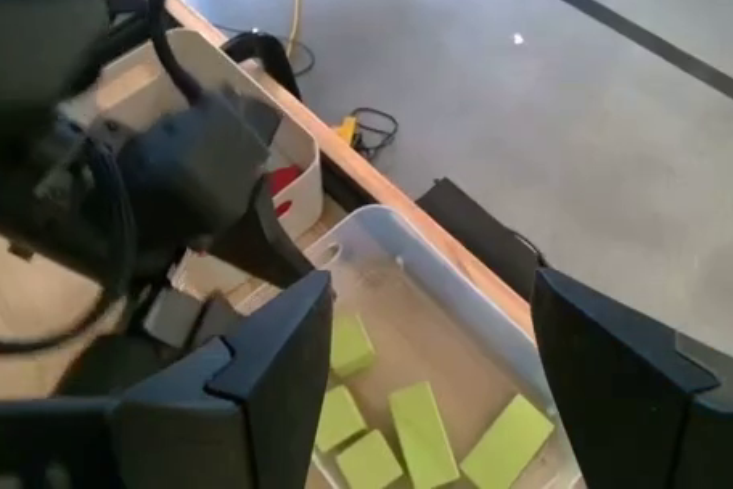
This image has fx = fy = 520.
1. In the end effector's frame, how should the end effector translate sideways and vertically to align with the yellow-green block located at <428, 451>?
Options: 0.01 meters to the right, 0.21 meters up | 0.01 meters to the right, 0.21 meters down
0.01 meters to the right, 0.21 meters down
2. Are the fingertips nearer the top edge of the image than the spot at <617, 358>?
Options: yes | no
yes
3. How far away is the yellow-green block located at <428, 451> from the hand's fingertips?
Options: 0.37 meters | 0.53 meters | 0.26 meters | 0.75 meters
0.26 meters
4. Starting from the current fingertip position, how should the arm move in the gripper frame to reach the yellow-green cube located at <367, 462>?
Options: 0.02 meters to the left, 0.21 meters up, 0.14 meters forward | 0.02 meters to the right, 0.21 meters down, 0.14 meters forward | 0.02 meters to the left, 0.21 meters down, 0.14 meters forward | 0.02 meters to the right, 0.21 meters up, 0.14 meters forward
0.02 meters to the left, 0.21 meters down, 0.14 meters forward
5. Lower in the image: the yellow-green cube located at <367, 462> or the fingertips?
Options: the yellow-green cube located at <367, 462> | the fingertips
the yellow-green cube located at <367, 462>
